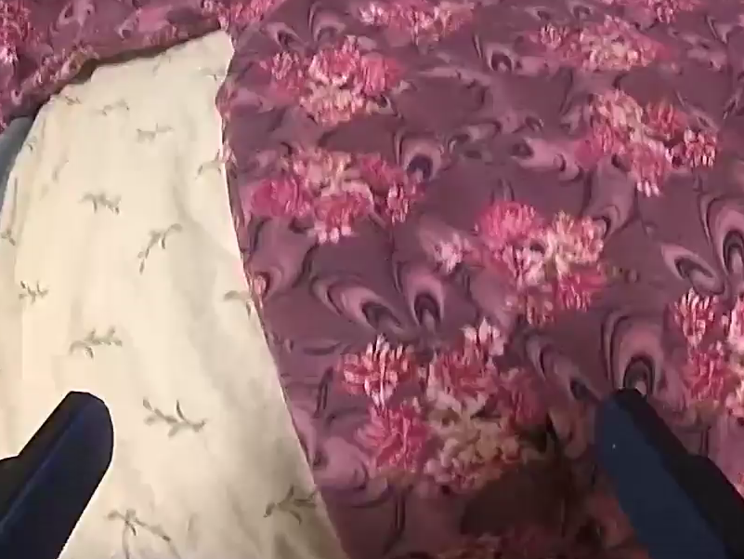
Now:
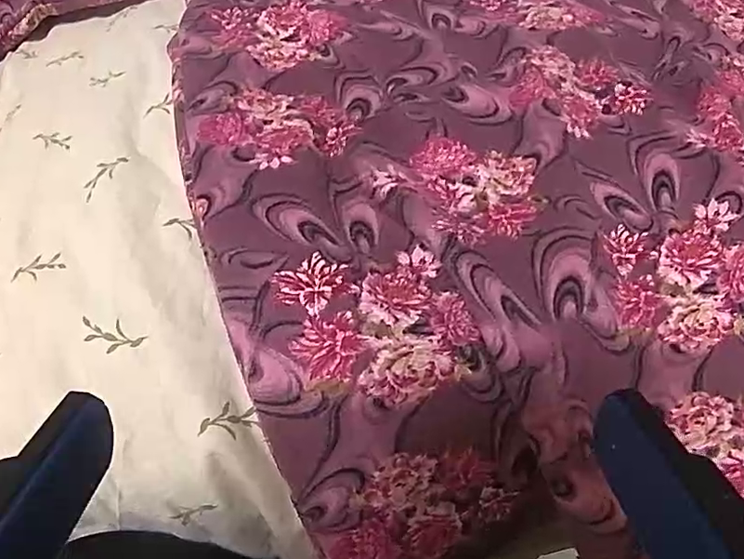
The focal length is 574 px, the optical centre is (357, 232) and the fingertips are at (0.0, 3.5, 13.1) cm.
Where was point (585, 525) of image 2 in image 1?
out of view
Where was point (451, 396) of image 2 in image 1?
[517, 477]
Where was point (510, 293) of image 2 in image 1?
[580, 375]
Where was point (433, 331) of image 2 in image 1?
[501, 414]
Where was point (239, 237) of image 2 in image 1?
[300, 321]
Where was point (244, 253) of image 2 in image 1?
[306, 339]
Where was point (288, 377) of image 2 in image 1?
[354, 465]
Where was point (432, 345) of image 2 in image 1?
[499, 429]
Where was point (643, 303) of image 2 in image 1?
[711, 374]
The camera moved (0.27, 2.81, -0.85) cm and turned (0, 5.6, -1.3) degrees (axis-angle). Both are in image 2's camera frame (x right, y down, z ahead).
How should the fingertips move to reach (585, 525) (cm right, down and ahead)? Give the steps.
In image 1: out of view, so can't triangulate
Estimated depth ≈ 16.0 cm
Right of the camera ≈ 7.5 cm
Down from the camera ≈ 9.6 cm
Offset = (right, down, depth) - fingertips = (7.5, 9.6, 16.0) - (0.0, 3.5, 13.1) = (7.5, 6.1, 2.9) cm
Is that point where the fingertips would close? no
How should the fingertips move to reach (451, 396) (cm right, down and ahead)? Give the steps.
In image 1: (517, 477)
Lens distortion: too large to triangulate
Estimated depth ≈ 18.5 cm
Right of the camera ≈ 3.2 cm
Down from the camera ≈ 5.5 cm
Offset = (right, down, depth) - fingertips = (3.2, 5.5, 18.5) - (0.0, 3.5, 13.1) = (3.2, 2.0, 5.4) cm
Is that point where the fingertips would close? no
